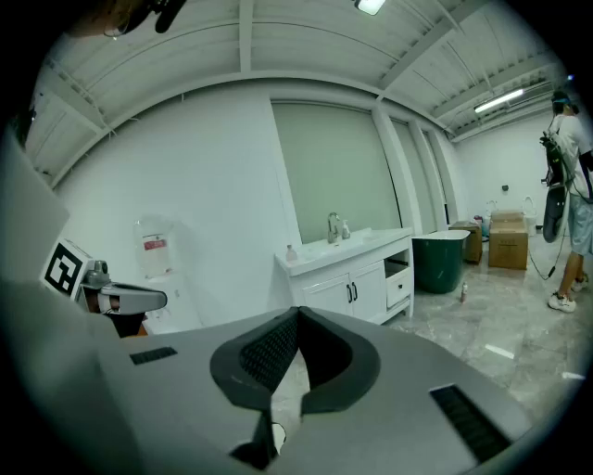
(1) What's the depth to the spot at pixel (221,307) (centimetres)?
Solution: Somewhere near 106.6 cm.
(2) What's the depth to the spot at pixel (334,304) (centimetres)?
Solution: Somewhere near 77.1 cm.
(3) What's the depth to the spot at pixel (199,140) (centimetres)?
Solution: Somewhere near 96.6 cm.
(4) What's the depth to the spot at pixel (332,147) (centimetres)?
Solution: Somewhere near 143.9 cm.
